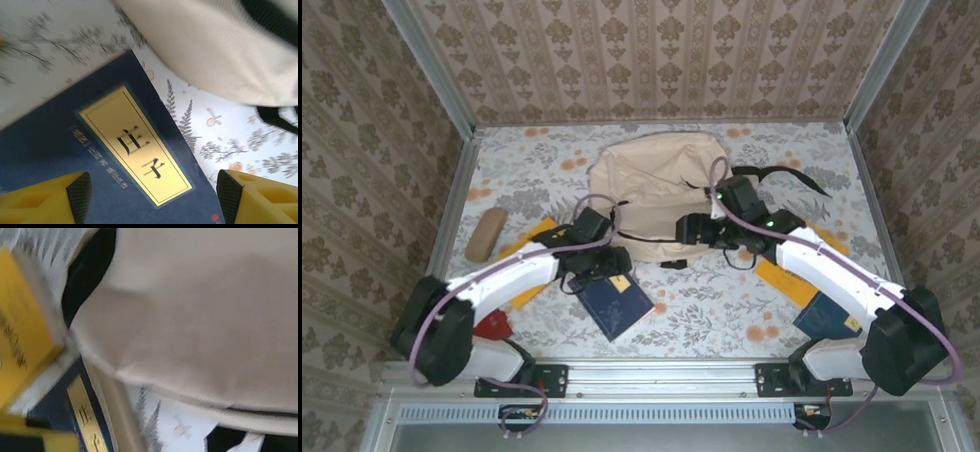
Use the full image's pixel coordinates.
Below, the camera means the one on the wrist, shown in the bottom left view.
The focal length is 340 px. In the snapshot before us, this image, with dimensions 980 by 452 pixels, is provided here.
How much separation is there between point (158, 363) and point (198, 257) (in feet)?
0.351

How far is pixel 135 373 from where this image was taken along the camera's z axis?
18.6 cm

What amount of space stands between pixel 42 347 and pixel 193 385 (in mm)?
243

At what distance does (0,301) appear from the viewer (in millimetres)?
424

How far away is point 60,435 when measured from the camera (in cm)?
23.0

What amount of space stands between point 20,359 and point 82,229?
156 mm

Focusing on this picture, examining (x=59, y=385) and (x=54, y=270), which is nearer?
(x=59, y=385)

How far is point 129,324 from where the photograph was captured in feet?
0.771

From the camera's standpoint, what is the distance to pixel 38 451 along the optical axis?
213 millimetres

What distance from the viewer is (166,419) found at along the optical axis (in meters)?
0.280

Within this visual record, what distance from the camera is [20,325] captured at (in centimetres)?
39.8

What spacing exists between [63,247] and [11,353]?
0.132 metres

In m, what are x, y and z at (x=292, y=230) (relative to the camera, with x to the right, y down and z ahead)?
(0.094, -0.072, 0.214)

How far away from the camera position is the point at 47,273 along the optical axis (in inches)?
15.96

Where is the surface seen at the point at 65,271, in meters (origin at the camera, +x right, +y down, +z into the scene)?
(-0.088, -0.073, 0.386)

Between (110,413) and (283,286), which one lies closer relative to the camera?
(283,286)

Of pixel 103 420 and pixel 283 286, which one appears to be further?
pixel 103 420
